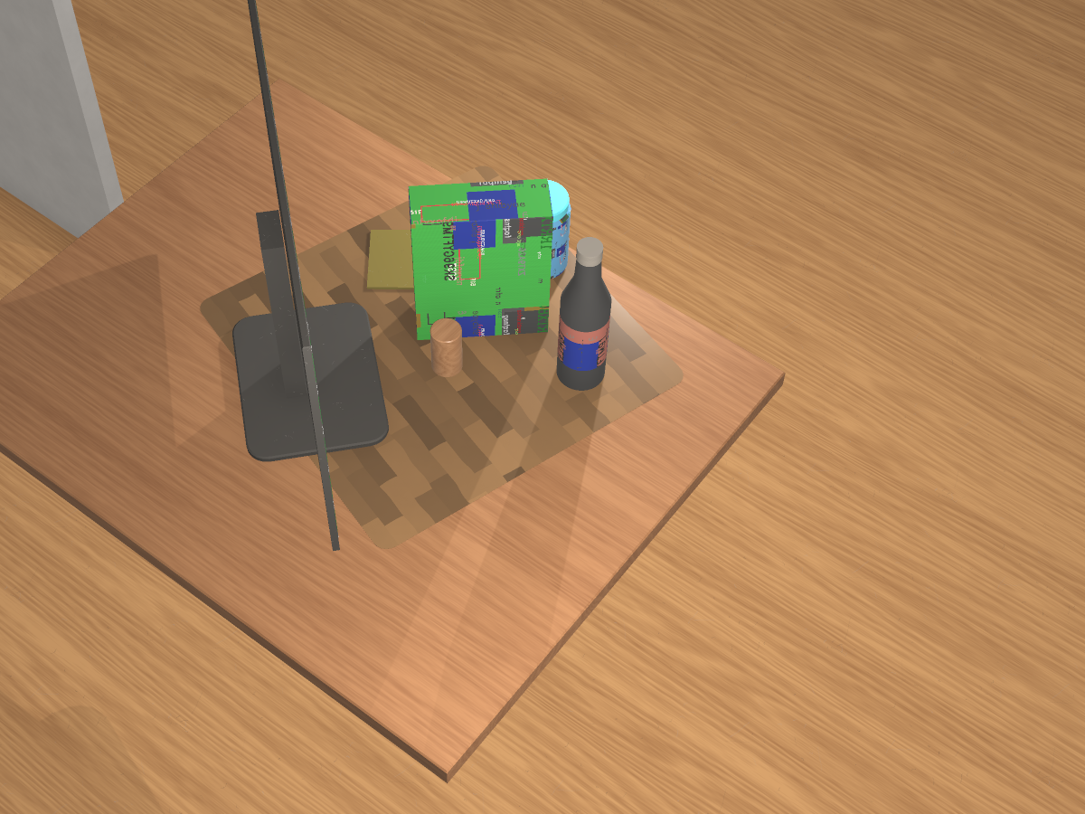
**Question:** Kindly provide the distance between the cylinder at pixel <446, 347> and the bottle at pixel <584, 320>. I need it in m. Leave out the unit.
**Answer:** 0.2

**Question:** For the surface at <319, 426> and the bottle at pixel <584, 320>, whose distance to the camera is larger?
**Answer:** bottle at pixel <584, 320>

**Question:** Do you think the box at pixel <482, 256> or the surface at <453, 166> is closer to the camera?
**Answer:** box at pixel <482, 256>

